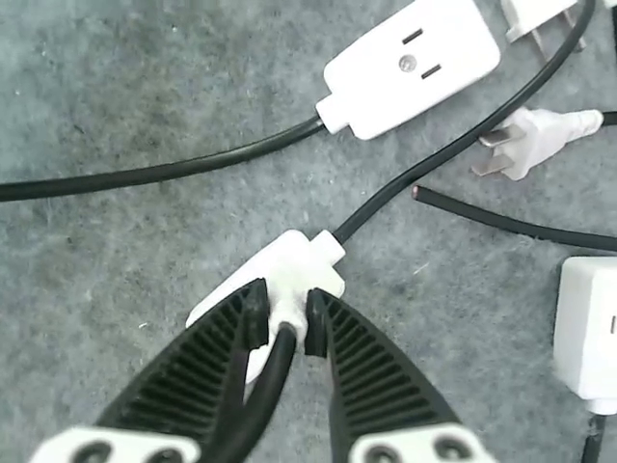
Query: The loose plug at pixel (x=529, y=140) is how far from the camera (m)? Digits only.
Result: 0.151
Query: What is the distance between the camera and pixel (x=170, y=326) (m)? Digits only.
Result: 0.150
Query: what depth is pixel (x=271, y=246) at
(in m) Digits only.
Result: 0.148
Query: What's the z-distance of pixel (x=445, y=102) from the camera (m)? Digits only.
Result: 0.148
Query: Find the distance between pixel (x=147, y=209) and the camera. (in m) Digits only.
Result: 0.144
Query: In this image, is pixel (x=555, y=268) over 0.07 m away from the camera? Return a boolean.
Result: True
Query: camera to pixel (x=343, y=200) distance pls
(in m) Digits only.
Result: 0.149
